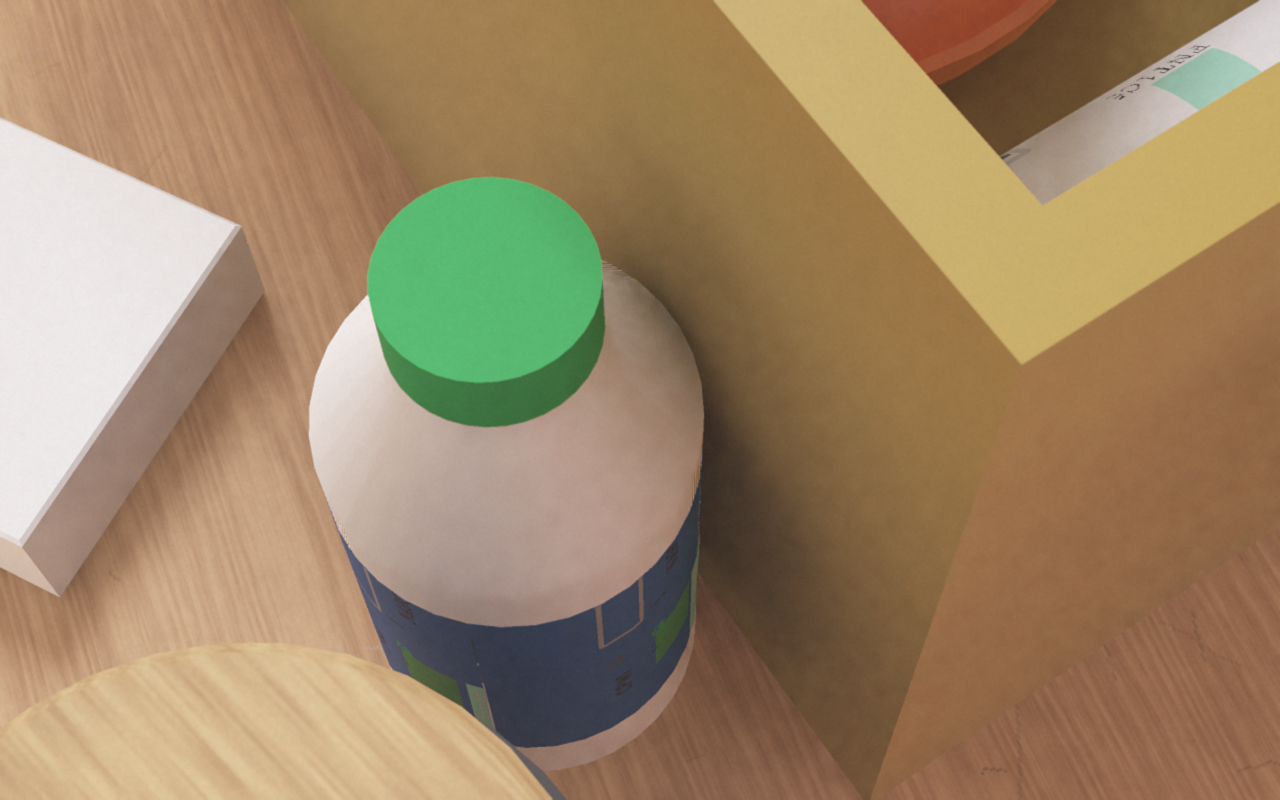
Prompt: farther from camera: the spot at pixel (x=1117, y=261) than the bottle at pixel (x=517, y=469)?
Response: No

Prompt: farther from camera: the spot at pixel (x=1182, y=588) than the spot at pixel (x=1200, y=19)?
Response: No

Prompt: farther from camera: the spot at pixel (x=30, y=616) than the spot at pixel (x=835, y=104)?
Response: Yes

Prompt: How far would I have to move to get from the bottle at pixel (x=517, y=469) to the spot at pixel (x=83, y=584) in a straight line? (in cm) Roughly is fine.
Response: Somewhere around 14cm.

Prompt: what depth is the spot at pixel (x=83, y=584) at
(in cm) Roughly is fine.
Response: It's roughly 37cm from the lens.

